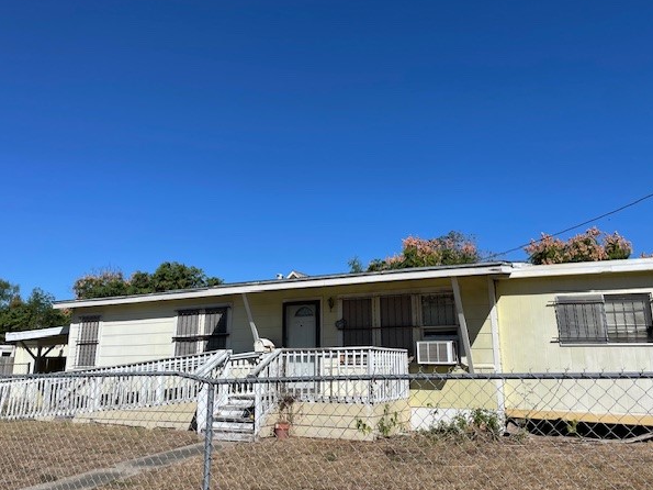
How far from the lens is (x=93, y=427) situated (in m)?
11.1

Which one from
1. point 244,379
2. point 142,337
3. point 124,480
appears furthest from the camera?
point 142,337

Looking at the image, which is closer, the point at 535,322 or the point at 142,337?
the point at 535,322

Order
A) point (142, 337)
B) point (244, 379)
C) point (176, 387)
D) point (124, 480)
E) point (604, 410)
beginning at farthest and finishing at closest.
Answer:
point (142, 337), point (176, 387), point (604, 410), point (124, 480), point (244, 379)

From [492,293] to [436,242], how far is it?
20.0m

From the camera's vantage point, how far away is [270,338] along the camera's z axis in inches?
471

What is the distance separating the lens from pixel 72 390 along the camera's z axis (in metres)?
11.2

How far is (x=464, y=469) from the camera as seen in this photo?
21.5 feet

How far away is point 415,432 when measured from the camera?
388 inches

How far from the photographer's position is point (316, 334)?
11.6m

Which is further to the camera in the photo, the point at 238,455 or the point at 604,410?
the point at 604,410

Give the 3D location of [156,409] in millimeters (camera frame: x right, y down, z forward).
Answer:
(-3814, 3686, 11200)

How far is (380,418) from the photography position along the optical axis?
29.5 feet

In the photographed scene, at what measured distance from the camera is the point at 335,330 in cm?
1138

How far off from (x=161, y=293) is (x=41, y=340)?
25.3ft

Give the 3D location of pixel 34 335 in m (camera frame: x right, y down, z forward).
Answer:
(-9.76, 3.04, 16.76)

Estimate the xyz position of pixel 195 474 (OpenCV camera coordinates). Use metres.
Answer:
(-1.69, 2.96, 6.45)

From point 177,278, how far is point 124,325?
17.1 meters

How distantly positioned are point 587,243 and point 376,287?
725 inches

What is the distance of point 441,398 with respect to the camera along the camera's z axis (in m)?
10.0

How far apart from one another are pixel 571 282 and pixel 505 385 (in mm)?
2355

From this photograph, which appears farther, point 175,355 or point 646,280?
point 175,355

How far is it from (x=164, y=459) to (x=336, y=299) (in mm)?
5139
